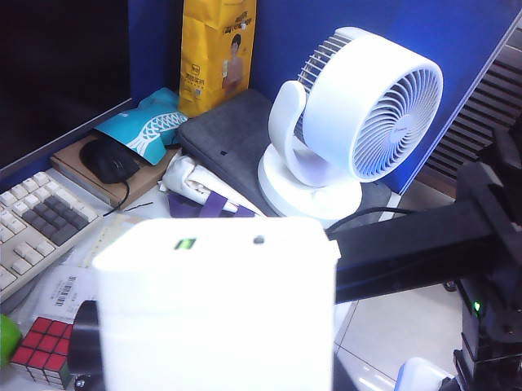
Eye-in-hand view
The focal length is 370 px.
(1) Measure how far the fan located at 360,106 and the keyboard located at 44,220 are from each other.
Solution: 498 millimeters
